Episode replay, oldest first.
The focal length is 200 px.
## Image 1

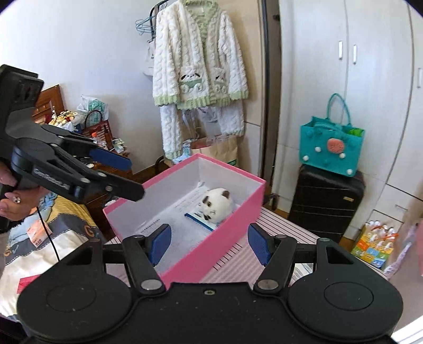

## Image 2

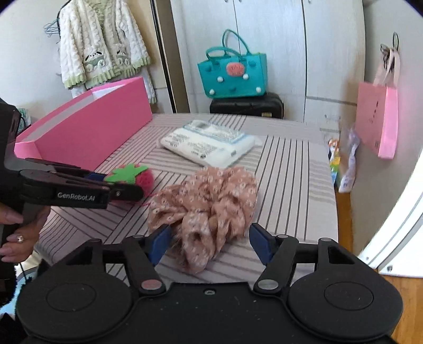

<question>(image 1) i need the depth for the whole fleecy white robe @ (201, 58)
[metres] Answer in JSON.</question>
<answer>{"result_m": 0.85}</answer>
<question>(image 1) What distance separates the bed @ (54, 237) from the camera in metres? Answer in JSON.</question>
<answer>{"result_m": 0.66}</answer>
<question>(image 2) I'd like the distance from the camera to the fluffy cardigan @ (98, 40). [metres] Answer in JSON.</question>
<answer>{"result_m": 0.71}</answer>
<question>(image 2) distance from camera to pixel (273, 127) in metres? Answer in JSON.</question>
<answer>{"result_m": 0.33}</answer>
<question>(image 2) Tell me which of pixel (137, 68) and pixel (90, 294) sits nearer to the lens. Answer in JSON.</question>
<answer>{"result": "pixel (90, 294)"}</answer>
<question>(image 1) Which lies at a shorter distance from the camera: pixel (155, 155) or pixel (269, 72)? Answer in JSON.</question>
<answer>{"result": "pixel (269, 72)"}</answer>
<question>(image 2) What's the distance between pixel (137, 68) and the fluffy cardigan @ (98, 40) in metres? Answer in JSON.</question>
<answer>{"result_m": 0.33}</answer>
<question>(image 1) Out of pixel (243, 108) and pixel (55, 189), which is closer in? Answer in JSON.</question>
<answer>{"result": "pixel (55, 189)"}</answer>
